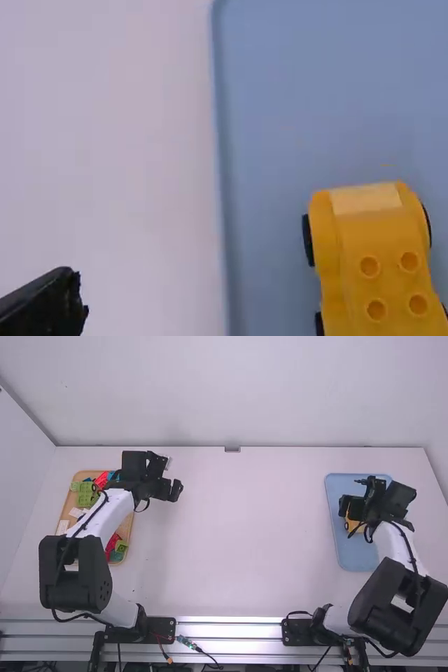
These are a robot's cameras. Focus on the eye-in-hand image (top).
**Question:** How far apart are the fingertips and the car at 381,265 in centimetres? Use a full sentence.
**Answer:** Measured from the fingertips, the car at 381,265 is 8.6 centimeters away.

